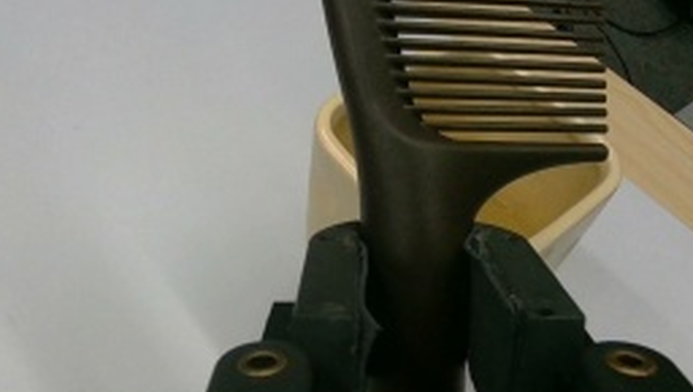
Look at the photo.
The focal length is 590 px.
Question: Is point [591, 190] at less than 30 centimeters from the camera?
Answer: Yes.

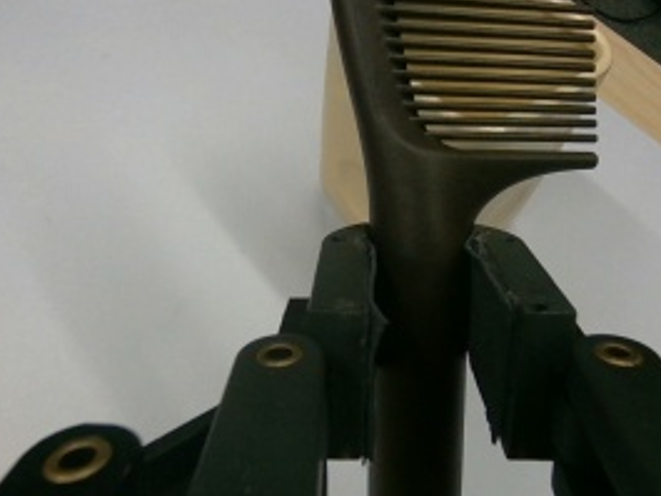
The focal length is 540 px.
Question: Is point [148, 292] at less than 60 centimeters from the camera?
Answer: Yes.

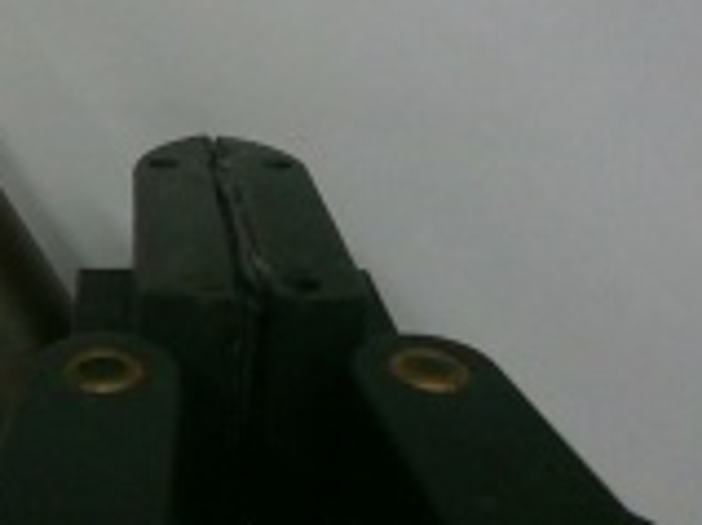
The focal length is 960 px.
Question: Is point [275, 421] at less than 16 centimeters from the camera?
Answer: Yes.

